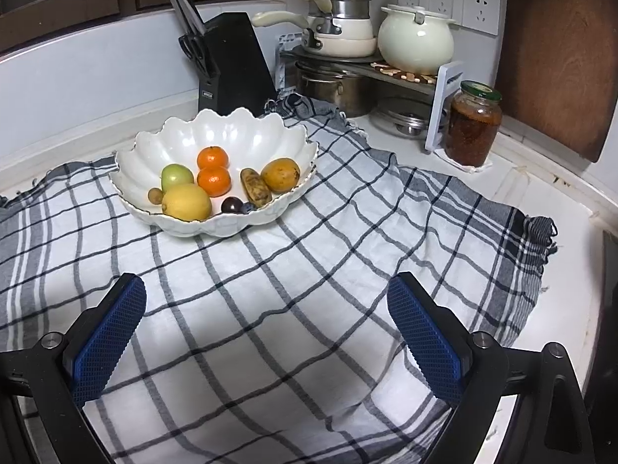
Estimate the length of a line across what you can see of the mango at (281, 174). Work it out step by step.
Actual span ≈ 4.8 cm
Endpoints: (266, 185), (297, 164)
Apparent span = √((297 - 266)² + (185 - 164)²) = 37 px
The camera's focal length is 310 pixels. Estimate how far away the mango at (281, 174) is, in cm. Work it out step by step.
Depth = focal length · actual span / apparent span = 310 · 4.8 / 37 = 40.2 cm
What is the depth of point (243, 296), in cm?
29.5
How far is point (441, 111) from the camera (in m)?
0.469
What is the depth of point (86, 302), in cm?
28.1
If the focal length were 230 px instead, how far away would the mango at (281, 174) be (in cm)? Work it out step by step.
Depth = focal length · actual span / apparent span = 230 · 4.8 / 37 = 29.8 cm
